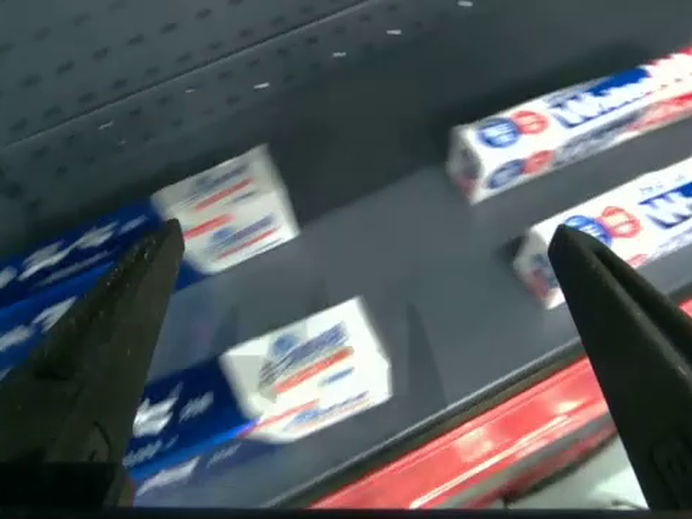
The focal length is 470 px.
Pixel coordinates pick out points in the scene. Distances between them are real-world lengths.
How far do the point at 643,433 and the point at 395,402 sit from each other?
19.7 centimetres

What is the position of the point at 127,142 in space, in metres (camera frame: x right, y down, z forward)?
(-0.179, -0.097, 0.382)

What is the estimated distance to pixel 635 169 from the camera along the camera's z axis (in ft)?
1.120

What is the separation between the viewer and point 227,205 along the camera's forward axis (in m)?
0.278

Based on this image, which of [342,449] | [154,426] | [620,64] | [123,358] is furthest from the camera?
[620,64]

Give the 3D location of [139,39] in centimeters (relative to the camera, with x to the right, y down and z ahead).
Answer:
(-14.6, -15.6, 32.9)

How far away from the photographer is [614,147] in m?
0.351

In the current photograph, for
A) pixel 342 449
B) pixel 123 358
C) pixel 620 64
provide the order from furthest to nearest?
pixel 620 64 > pixel 342 449 > pixel 123 358

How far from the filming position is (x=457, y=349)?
0.962ft

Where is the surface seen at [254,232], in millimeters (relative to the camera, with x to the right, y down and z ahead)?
(-59, -17, 304)

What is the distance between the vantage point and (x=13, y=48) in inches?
11.65

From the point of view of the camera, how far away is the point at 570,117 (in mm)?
315

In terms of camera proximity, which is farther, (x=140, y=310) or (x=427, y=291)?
(x=427, y=291)

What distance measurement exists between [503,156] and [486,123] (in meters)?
0.027

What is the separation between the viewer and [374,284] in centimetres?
31.6

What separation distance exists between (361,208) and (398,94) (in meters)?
0.121

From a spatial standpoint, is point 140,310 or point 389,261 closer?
point 140,310

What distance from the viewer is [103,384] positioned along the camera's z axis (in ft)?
0.269

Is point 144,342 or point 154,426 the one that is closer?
point 144,342

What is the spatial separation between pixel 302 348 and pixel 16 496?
16.0 cm

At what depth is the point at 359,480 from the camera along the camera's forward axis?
25.1 cm

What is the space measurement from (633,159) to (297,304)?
10.27 inches

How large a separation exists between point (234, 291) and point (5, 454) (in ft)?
0.831
